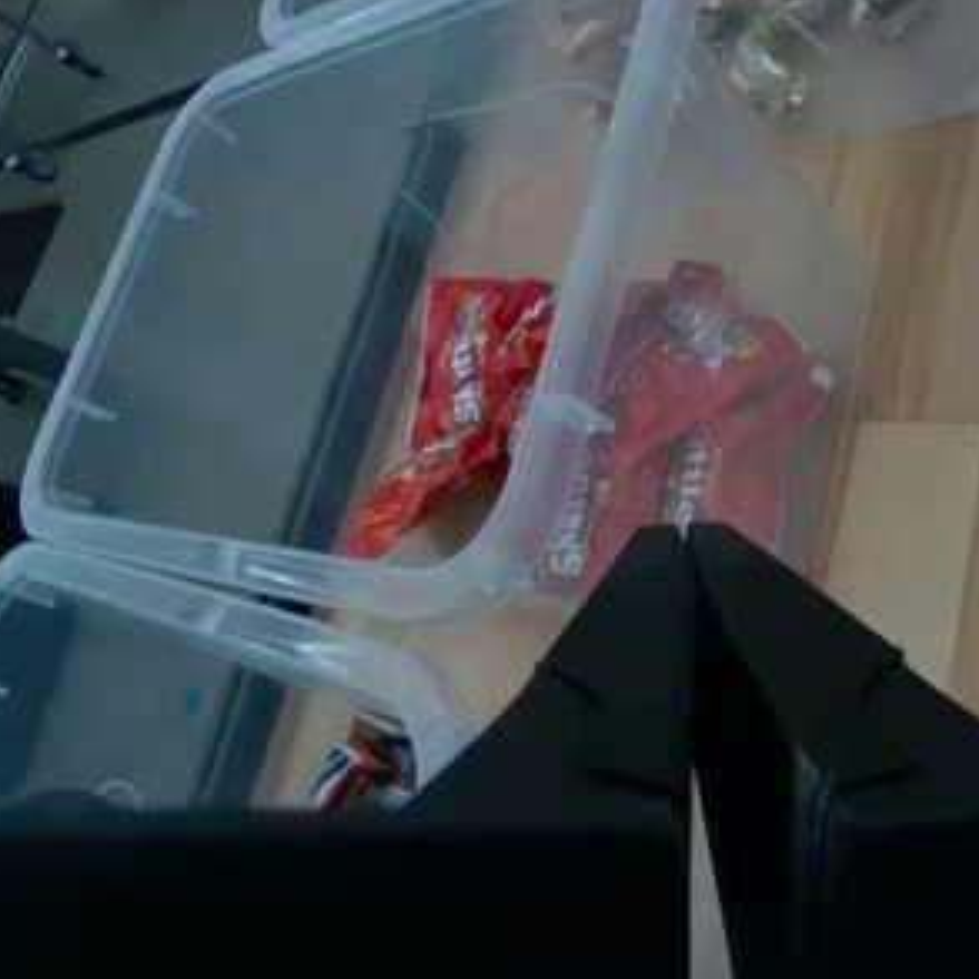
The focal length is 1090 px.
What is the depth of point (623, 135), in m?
0.257
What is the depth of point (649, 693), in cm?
7.0
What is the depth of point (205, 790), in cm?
45.9
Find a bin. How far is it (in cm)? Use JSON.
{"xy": [379, 192], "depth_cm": 50.4}
